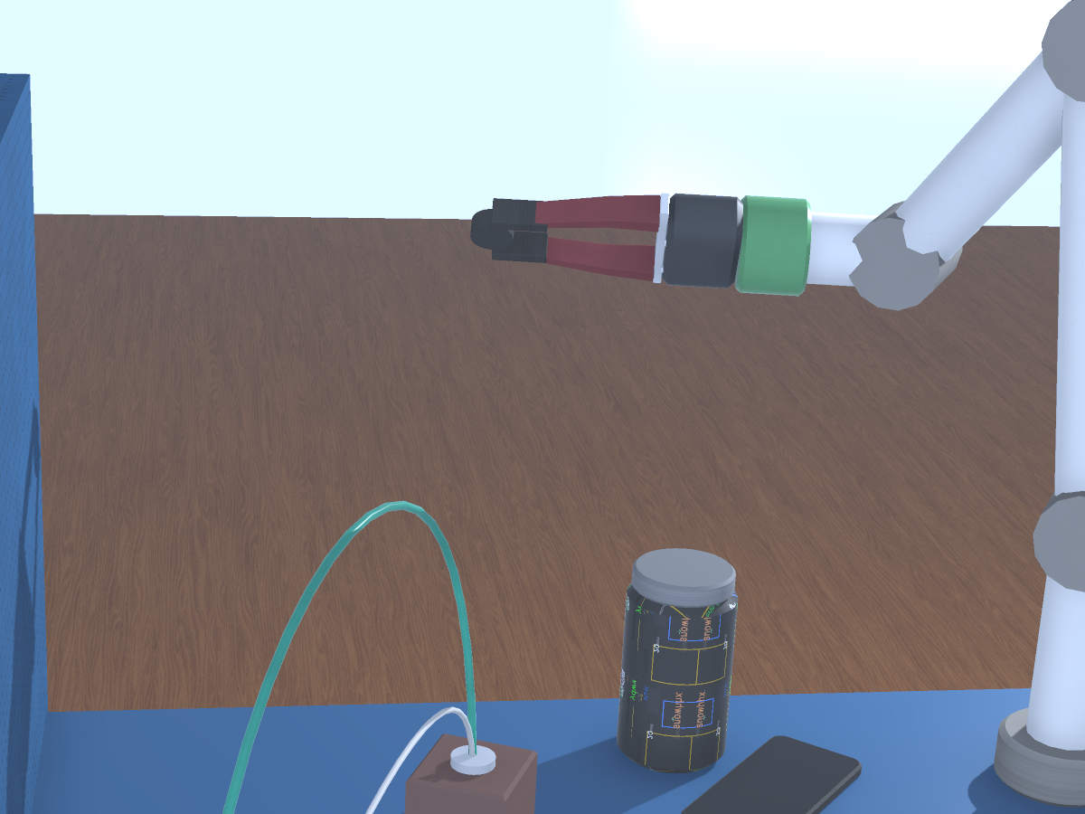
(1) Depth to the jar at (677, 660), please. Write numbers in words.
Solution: Five feet.
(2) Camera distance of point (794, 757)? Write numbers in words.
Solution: Five feet.
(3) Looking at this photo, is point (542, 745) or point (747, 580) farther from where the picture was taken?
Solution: Point (747, 580).
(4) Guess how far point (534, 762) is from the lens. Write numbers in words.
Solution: Four feet.
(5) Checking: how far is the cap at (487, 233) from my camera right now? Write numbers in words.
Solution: Five feet.
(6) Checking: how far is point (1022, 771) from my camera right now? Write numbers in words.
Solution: Five feet.
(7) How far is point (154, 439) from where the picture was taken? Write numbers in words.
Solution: Thirteen feet.
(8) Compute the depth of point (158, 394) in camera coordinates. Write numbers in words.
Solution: Fourteen feet.
